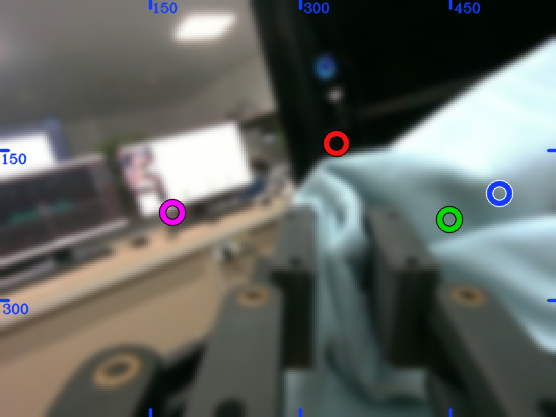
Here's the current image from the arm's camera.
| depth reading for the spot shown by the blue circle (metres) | 0.102 |
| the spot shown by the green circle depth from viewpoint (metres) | 0.105 |
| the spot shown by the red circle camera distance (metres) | 1.416 |
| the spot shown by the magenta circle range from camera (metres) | 1.959 |
